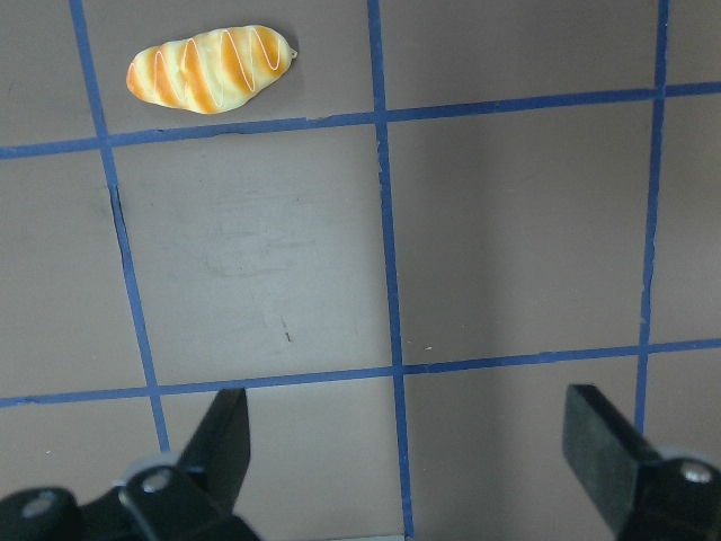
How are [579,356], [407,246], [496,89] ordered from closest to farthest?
[496,89] → [407,246] → [579,356]

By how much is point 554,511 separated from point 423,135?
419 millimetres

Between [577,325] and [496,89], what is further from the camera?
[577,325]

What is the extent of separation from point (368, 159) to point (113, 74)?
22.6 cm

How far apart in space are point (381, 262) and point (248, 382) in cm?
17.9

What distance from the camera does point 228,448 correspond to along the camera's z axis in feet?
0.397

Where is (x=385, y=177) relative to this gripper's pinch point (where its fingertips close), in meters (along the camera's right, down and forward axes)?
(0.003, -0.120, 0.309)

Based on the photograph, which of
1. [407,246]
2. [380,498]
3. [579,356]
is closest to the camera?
[407,246]

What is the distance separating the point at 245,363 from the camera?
51.4cm

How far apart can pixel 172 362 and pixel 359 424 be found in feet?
0.638

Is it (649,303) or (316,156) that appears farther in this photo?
(649,303)

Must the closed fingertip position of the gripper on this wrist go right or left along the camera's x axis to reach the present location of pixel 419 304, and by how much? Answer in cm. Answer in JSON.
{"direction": "right", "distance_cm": 3.6}

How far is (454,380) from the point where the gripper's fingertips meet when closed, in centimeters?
37.6

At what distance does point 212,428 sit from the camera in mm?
118

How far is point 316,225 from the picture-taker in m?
0.478

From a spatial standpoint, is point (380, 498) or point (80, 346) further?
point (380, 498)

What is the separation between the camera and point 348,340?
50.9 cm

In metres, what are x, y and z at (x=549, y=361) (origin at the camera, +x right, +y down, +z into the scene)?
(0.176, 0.091, 0.517)

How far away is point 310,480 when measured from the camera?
1.805 ft

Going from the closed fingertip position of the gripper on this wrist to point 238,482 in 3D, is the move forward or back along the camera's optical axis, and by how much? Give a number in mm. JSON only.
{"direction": "back", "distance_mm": 28}

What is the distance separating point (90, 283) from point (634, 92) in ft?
1.691

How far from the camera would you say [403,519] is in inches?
22.21

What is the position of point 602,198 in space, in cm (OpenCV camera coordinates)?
(20.9, -6.3, 47.5)

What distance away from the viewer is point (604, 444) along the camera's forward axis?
120 millimetres

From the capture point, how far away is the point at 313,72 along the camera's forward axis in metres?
0.443

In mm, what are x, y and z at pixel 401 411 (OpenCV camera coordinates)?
(32, 144, 530)

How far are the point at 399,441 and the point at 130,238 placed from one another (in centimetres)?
32.7
